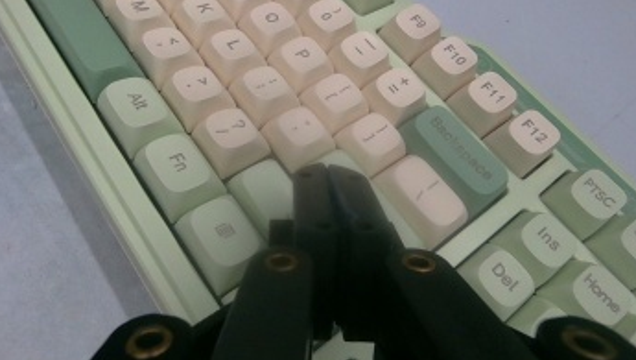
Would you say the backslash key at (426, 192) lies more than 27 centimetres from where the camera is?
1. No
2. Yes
1
